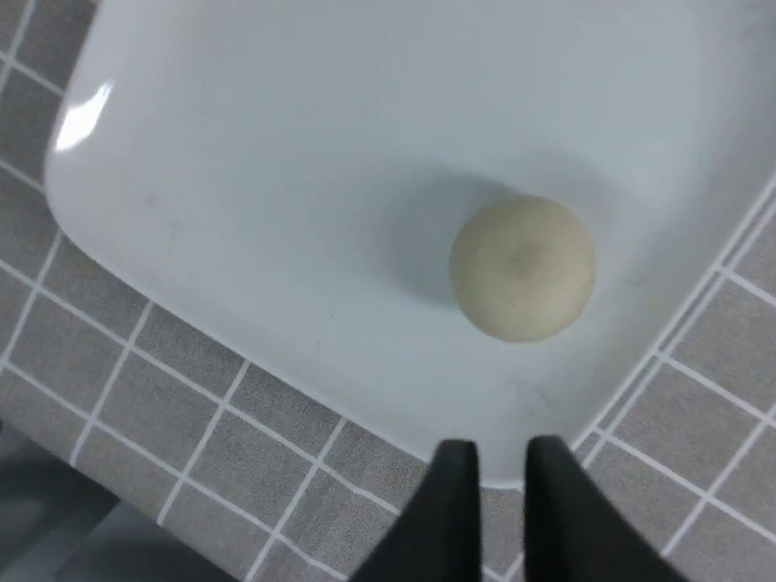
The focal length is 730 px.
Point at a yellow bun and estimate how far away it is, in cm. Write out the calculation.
Pixel: (521, 263)
Endpoints: (454, 293), (593, 247)
Span in pixels = √((593 − 454)² + (293 − 247)²) = 146 px
True span ≈ 5.1 cm
Distance from the camera = focal length × true span ÷ span in pixels = 730 × 5.1 ÷ 146 = 25.5 cm
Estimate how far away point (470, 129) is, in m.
0.273
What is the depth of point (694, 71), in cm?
25.5
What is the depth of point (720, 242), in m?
0.259
